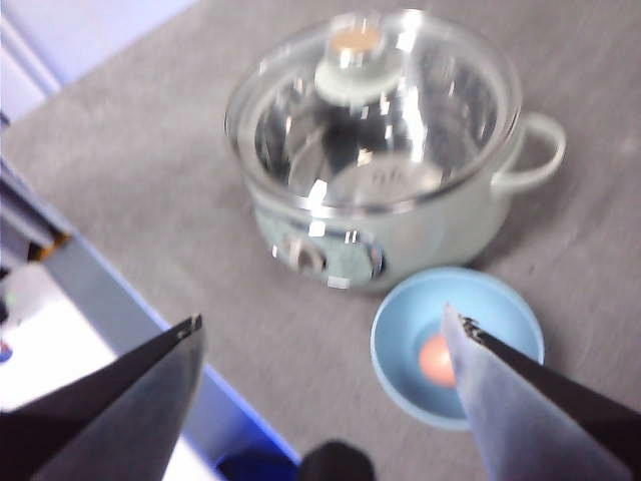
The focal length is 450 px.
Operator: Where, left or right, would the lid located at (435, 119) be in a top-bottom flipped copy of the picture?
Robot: right
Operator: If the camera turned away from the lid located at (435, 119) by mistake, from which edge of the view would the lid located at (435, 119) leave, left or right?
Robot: right
